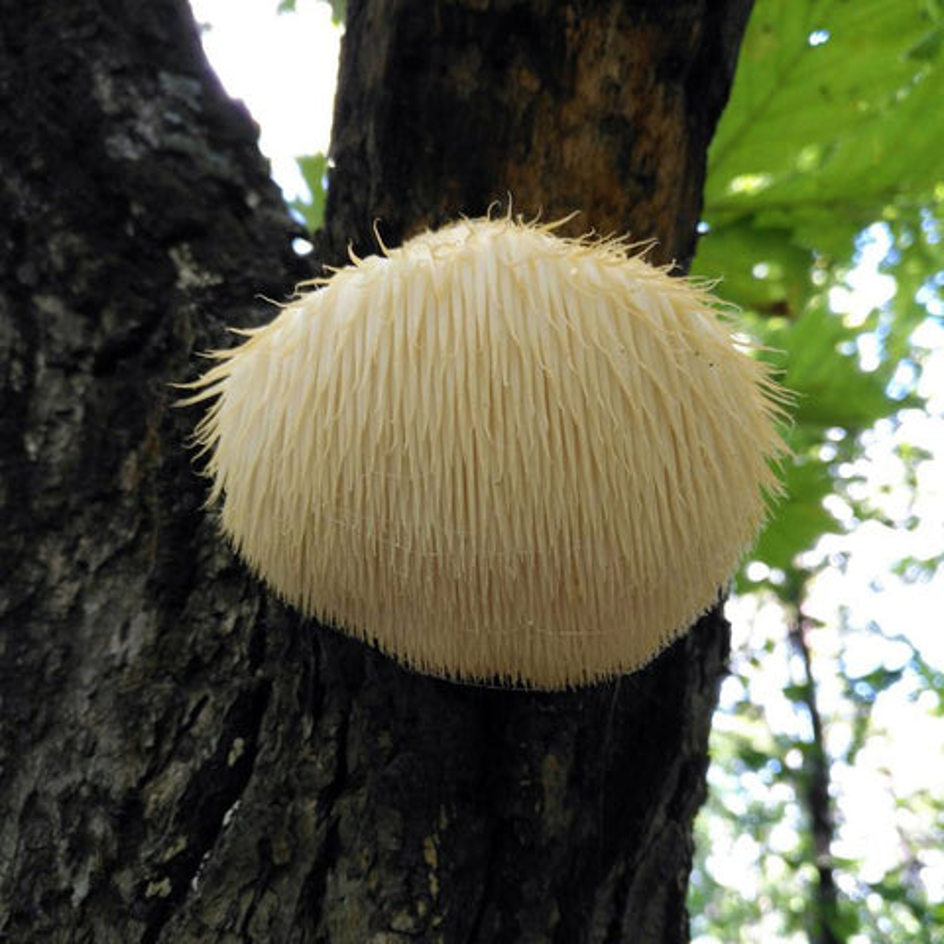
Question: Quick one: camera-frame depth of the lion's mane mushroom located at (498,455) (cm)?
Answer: Estimated at 33.1 cm.

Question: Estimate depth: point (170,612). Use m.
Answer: Roughly 0.396 m from the viewpoint.

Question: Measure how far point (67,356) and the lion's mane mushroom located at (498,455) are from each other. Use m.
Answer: Straight line: 0.187 m.

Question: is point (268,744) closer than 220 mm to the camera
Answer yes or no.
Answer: no

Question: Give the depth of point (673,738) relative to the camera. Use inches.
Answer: The depth is 16.5 in.

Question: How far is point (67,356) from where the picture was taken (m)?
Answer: Close to 0.427 m.

